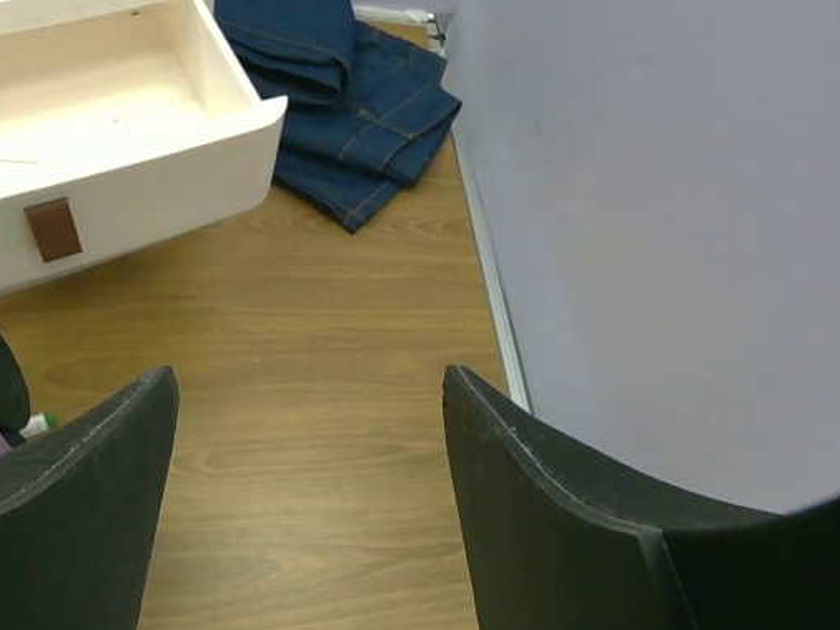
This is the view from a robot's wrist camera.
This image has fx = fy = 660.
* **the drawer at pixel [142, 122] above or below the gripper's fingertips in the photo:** above
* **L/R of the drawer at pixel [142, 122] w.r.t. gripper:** left
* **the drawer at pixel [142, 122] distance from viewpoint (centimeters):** 40.8
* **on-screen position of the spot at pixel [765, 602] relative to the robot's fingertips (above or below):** below
